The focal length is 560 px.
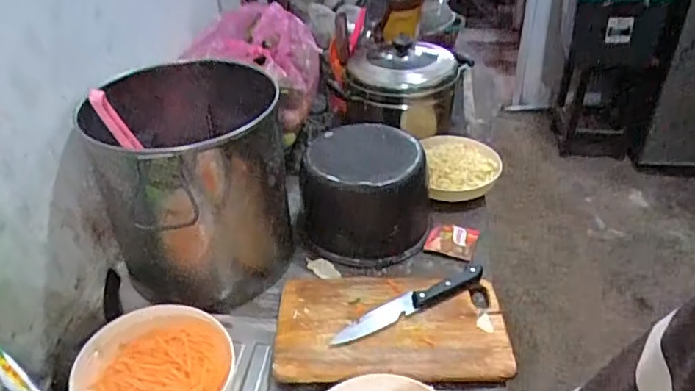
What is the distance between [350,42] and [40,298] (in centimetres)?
91.8

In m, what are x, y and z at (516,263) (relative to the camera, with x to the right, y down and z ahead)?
(0.656, 0.263, 2.153)

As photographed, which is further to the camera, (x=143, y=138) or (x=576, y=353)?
(x=576, y=353)

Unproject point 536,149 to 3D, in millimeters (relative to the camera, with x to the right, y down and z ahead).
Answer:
(927, -225, 2724)

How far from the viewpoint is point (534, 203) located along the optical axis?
7.865 ft

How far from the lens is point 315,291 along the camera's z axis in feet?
2.74

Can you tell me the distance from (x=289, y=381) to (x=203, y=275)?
20.0 cm

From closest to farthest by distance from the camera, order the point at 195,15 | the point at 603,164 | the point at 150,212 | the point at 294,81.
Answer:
the point at 150,212 < the point at 294,81 < the point at 195,15 < the point at 603,164

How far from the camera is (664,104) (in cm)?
236.4

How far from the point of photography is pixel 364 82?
1113 millimetres

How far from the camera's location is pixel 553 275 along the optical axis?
2051 mm

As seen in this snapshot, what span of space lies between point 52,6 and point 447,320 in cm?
70.1

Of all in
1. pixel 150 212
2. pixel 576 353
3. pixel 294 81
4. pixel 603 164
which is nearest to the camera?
pixel 150 212

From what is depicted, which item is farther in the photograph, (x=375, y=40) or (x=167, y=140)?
(x=375, y=40)

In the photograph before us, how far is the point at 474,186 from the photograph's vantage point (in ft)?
3.33

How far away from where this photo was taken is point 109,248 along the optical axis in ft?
2.92

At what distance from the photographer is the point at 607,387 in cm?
30.1

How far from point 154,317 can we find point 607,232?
201.8 cm

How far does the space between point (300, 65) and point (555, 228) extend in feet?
5.20

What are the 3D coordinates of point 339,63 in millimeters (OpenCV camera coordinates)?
(-19, -296, 1252)

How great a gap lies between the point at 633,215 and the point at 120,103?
2167 mm

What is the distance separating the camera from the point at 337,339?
2.474ft

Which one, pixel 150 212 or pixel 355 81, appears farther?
pixel 355 81
